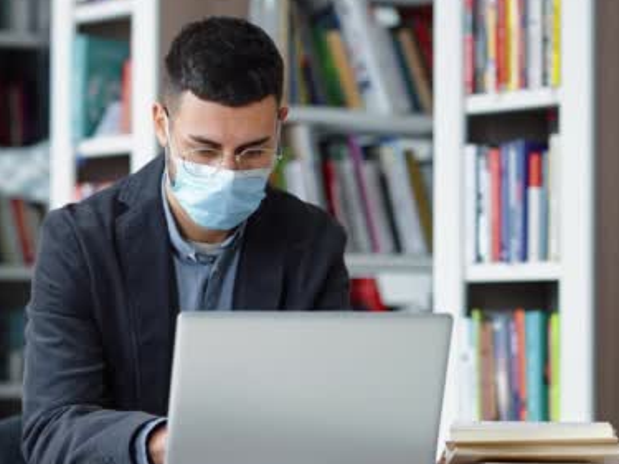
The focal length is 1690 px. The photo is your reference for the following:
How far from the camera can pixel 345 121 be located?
15.8 feet

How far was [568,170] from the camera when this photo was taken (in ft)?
11.7

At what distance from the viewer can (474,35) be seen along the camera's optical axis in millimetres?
3802

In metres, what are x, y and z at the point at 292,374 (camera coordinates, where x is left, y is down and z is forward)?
(0.02, 0.17, 2.01)

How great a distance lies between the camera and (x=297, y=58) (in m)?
4.81

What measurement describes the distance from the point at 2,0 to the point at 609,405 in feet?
11.0

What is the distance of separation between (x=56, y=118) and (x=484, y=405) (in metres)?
1.55

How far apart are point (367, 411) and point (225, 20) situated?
30.5 inches

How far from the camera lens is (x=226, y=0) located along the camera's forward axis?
14.6ft

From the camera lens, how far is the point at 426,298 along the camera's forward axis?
4.91 m

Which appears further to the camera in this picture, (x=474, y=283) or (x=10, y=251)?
(x=10, y=251)

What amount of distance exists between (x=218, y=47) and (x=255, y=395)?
2.28 feet

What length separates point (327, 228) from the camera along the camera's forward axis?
2.68 m

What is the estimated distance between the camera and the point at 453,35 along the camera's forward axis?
12.5 ft

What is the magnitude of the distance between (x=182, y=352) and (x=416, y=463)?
336 mm

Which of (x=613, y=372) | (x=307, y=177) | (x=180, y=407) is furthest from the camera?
(x=307, y=177)

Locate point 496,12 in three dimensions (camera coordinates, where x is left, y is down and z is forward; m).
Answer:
(-0.41, -0.49, 3.77)

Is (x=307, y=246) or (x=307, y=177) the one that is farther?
(x=307, y=177)

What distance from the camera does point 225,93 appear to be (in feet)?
8.06

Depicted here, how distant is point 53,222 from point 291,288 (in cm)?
38

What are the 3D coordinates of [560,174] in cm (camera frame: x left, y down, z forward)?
(-53, -12, 358)

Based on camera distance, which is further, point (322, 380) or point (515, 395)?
point (515, 395)

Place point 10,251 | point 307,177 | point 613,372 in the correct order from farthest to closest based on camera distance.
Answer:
point 10,251 > point 307,177 > point 613,372
